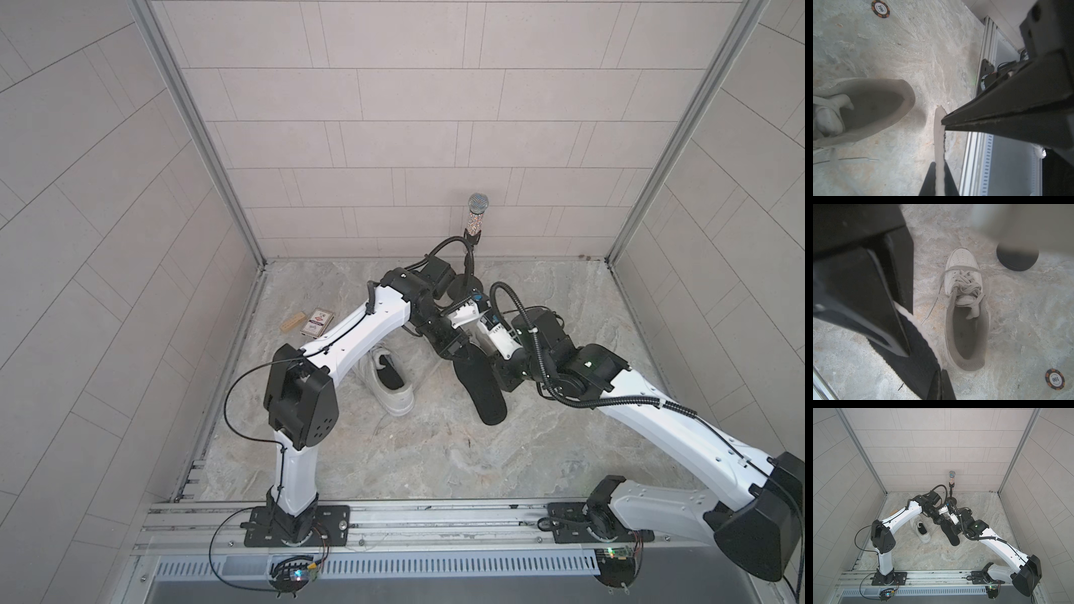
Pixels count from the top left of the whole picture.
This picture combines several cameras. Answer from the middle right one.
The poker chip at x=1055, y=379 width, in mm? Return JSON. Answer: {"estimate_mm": 42}
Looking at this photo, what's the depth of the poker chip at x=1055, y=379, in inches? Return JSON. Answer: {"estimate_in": 10.4}
